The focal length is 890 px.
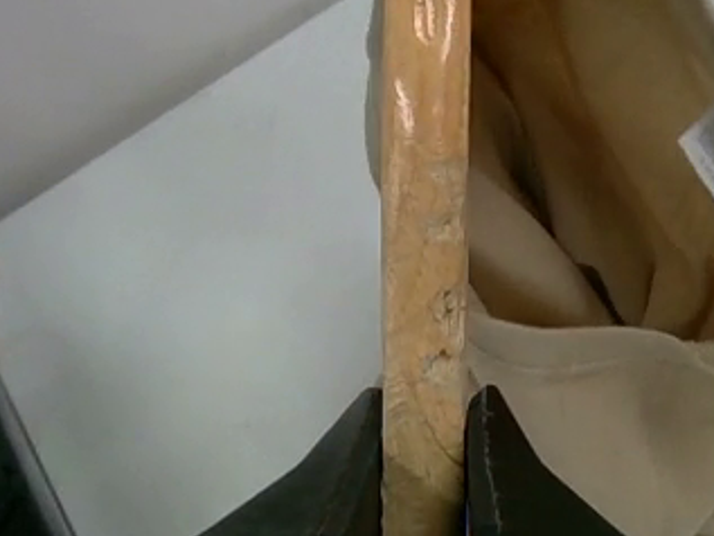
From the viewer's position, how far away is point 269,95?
0.76 metres

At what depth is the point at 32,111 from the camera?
0.76m

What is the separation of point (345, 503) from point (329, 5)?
2.594 feet

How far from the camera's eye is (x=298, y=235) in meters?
0.64

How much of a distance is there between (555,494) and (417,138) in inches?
1.82

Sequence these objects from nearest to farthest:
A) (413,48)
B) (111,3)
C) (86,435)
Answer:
(413,48) → (86,435) → (111,3)

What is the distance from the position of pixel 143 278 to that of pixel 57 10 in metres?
0.23

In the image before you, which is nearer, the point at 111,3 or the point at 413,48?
the point at 413,48

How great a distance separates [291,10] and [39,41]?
0.22m

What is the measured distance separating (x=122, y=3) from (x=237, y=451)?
400 millimetres

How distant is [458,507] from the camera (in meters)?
0.11

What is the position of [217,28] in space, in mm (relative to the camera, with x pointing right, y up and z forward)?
(-119, 208, 798)

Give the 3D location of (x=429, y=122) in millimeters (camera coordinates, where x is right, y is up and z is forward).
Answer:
(9, 18, 111)

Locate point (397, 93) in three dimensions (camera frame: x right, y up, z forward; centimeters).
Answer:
(0.5, 2.2, 11.2)

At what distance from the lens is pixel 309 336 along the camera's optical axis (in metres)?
0.57

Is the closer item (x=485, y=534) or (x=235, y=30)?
(x=485, y=534)

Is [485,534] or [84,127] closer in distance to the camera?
[485,534]

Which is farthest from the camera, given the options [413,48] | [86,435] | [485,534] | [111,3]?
[111,3]

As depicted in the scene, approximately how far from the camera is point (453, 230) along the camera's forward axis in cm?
11.3

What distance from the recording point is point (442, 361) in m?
0.11

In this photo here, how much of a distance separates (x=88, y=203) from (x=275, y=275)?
202 millimetres

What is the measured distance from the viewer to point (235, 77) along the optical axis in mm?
786

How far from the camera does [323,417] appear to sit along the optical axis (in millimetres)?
532
